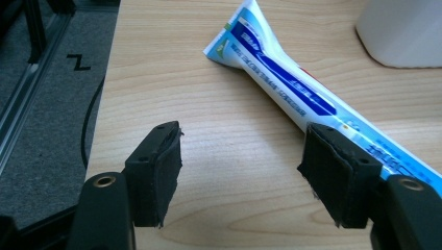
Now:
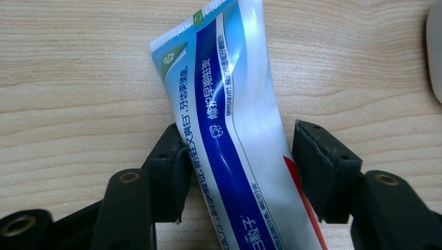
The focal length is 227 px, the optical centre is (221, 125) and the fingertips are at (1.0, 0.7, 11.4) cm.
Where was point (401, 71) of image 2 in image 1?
[351, 50]
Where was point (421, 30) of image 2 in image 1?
[355, 33]
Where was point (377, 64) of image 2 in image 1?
[337, 47]
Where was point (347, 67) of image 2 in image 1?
[321, 49]
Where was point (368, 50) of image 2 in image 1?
[330, 42]
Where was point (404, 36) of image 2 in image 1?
[347, 35]
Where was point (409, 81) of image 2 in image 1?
[357, 54]
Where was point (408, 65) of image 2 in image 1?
[353, 47]
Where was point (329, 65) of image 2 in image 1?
[311, 48]
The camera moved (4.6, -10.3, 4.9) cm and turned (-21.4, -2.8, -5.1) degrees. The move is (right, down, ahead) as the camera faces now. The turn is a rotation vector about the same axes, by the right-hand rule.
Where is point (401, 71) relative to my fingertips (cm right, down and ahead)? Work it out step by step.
In image 1: (351, 50)
Lens distortion: small
Corrected for the turn = (351, 50) rotated by (21.4, 2.8, 5.1) degrees = (410, -51)
Parallax in y = -51 - 71 = -122 px
Pixels from centre = -51 - 125 = -176 px
Depth = (focal length × move down - pixels from centre × move ahead) / parallax = (227 × (-10.3) - (-176) × 4.9) / (-122) = (-2338.1 - (-862.4)) / (-122) = -1475.7 / (-122) = 12.1 cm
Right of the camera = (x - centre x) × depth / focal length = (401 - 221) × 12.1 / 227 = 9.6 cm
Down from the camera = (y - centre y) × depth / focal length = (71 - 125) × 12.1 / 227 = -2.9 cm
From the fingertips = (right, down, depth) - fingertips = (9.6, -2.9, 12.1) - (1.0, 0.7, 11.4) = (8.6, -3.6, 0.7) cm
If I closed now, would that point be between the fingertips? no
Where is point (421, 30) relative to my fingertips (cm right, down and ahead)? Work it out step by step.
In image 1: (355, 33)
Lens distortion: small
Corrected for the turn = (355, 33) rotated by (21.4, 2.8, 5.1) degrees = (424, -78)
Parallax in y = -78 - 30 = -108 px
Pixels from centre = -78 - 125 = -203 px
Depth = (focal length × move down - pixels from centre × move ahead) / parallax = (227 × (-10.3) - (-203) × 4.9) / (-108) = (-2338.1 - (-994.7)) / (-108) = -1343.4 / (-108) = 12.4 cm
Right of the camera = (x - centre x) × depth / focal length = (421 - 221) × 12.4 / 227 = 10.9 cm
Down from the camera = (y - centre y) × depth / focal length = (30 - 125) × 12.4 / 227 = -5.2 cm
From the fingertips = (right, down, depth) - fingertips = (10.9, -5.2, 12.4) - (1.0, 0.7, 11.4) = (9.9, -5.9, 1.0) cm
If I closed now, would that point be between the fingertips? no
